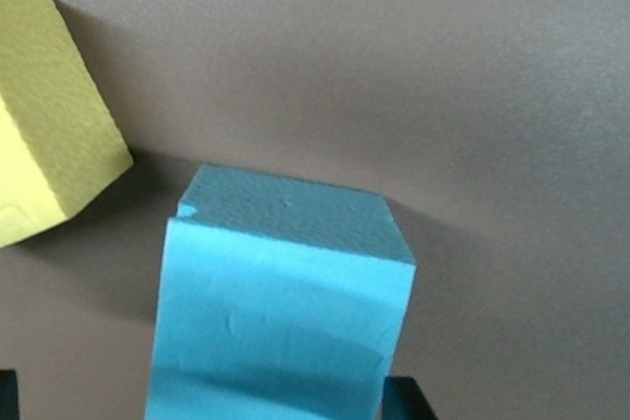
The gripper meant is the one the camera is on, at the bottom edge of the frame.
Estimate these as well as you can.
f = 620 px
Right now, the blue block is 0.046 m from the gripper tips.
